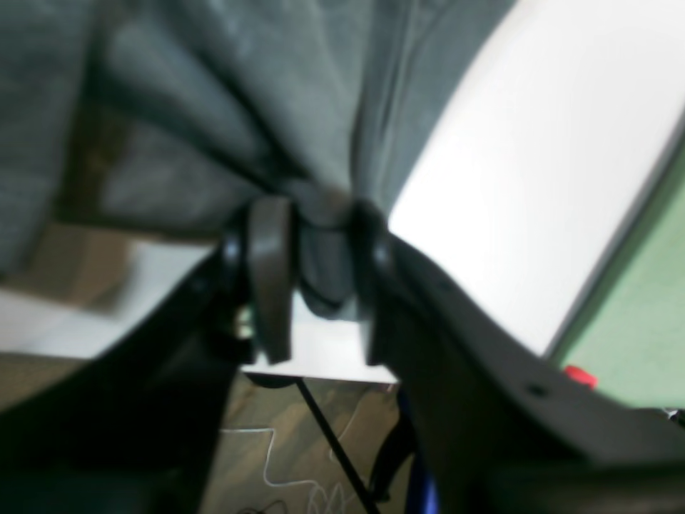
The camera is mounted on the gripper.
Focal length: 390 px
Operator: how much further is pixel (583, 263) than pixel (18, 335) from the cam
Robot: About 0.085 meters.
Operator: how much further is pixel (303, 482) than pixel (151, 268) from the cam
Robot: About 1.082 meters.
Operator: how much further is pixel (306, 470) than pixel (596, 150) from the cam
Robot: About 1.013 meters.
Operator: Quick one: depth of pixel (504, 298)?
Robot: It's about 0.164 meters away.
Operator: how far apart pixel (303, 482) and pixel (306, 470)
Robot: Roughly 0.050 meters.
